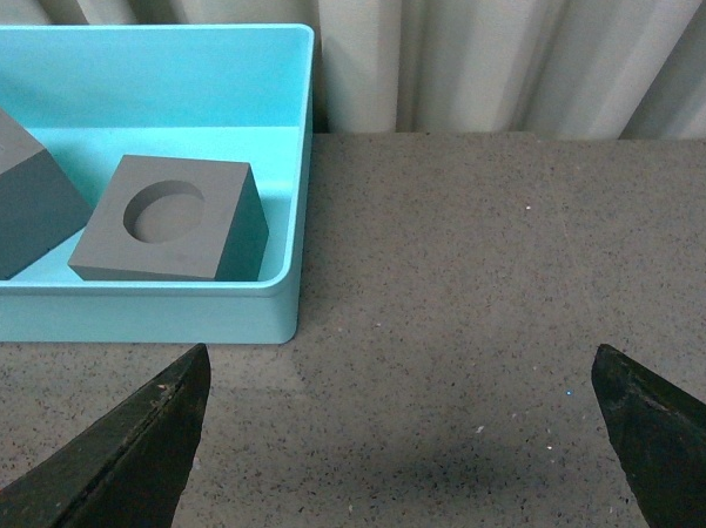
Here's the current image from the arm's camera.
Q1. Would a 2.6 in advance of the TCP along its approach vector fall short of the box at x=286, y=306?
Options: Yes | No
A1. Yes

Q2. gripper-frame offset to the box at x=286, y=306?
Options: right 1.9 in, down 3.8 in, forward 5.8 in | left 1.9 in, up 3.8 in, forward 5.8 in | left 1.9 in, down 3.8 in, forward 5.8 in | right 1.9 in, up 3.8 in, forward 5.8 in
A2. left 1.9 in, down 3.8 in, forward 5.8 in

